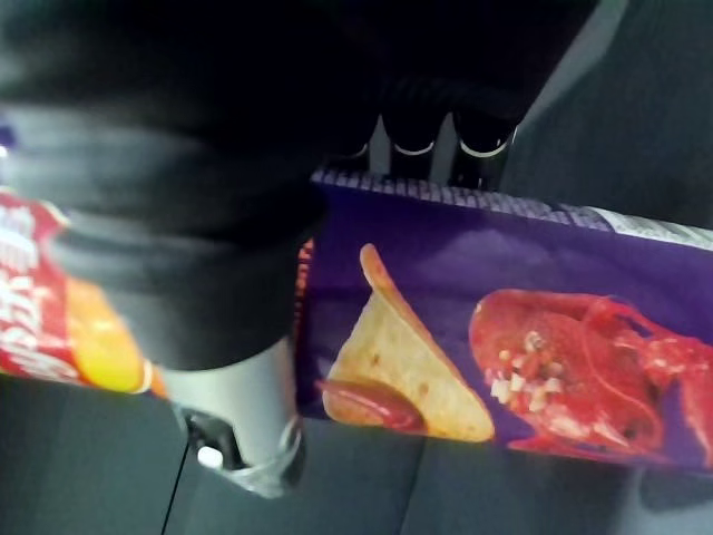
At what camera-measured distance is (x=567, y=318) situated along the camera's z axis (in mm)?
85

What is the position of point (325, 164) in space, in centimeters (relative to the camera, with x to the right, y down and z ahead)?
(-0.7, -3.5, 10.2)

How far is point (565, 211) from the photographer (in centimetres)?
9.1

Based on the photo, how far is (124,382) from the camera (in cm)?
8.7

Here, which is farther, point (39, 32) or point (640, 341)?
point (640, 341)

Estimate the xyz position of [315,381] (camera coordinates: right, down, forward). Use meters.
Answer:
(-0.008, 0.027, 0.088)

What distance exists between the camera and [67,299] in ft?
0.258

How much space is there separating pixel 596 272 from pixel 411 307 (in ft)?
0.158

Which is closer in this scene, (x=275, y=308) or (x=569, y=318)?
(x=275, y=308)

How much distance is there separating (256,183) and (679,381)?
0.113 m

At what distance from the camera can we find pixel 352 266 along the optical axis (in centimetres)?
8.4

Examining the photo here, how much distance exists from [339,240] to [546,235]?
0.173ft

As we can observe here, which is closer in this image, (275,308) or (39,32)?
(39,32)

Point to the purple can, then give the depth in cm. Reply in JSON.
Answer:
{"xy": [535, 333], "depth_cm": 8.5}

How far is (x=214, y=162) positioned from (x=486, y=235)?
0.065 metres

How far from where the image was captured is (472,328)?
8.5 cm

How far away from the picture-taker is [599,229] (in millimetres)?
87

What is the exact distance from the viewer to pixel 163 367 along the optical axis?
0.065m
